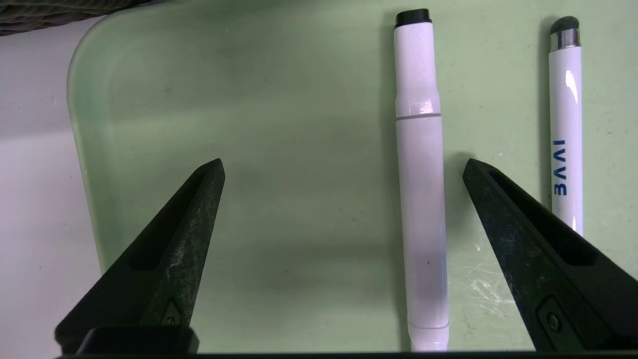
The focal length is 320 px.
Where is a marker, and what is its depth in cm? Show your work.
Position in the image: (418, 174)
Edge pixels: (399, 181), (443, 179)
Span in the image = √((443 − 399)² + (181 − 179)²) = 44 px
True span ≈ 1.5 cm
Distance from the camera = focal length × true span / span in the image = 320 × 1.5 / 44 = 10.9 cm
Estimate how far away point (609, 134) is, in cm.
11.1
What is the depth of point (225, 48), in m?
0.126
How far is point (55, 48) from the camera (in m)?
0.140
